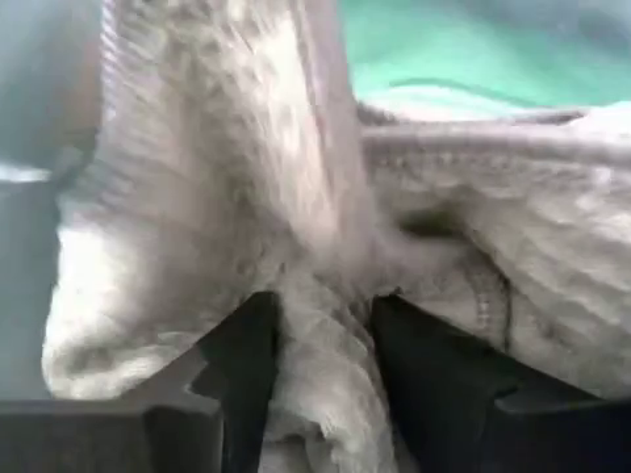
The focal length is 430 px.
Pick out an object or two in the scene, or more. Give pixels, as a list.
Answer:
- white towel [258,197]

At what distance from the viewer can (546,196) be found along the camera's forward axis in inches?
3.36

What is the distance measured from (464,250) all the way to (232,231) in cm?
5.4

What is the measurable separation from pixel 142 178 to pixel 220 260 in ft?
0.090

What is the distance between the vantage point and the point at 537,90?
0.571ft

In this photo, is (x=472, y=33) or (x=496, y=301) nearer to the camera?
(x=496, y=301)

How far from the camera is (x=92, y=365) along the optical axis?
8.8 centimetres

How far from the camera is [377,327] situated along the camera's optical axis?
0.101 metres

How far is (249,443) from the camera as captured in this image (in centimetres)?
7.3

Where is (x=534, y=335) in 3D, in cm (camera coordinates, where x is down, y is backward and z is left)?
(2.1, -9.2, -4.6)

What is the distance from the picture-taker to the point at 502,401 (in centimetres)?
6.0

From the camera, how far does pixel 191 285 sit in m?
0.098

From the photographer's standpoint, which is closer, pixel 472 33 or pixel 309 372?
pixel 309 372

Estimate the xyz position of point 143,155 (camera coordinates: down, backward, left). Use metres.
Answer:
(-0.020, -0.100, 0.042)

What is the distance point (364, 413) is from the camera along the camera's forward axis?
0.268ft

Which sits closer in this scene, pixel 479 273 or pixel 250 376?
pixel 250 376
